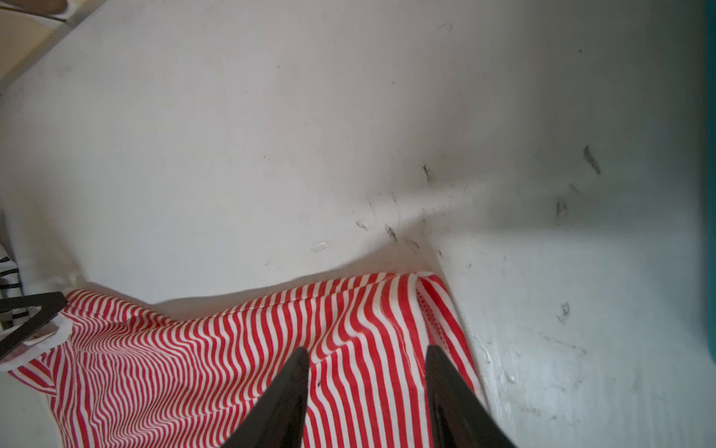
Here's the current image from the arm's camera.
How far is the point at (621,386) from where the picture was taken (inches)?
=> about 5 in
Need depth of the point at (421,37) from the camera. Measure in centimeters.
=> about 13 cm
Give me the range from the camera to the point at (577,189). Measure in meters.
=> about 0.11 m
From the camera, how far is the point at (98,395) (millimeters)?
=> about 286 mm
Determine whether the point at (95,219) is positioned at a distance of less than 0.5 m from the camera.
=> yep
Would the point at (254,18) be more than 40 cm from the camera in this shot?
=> nope
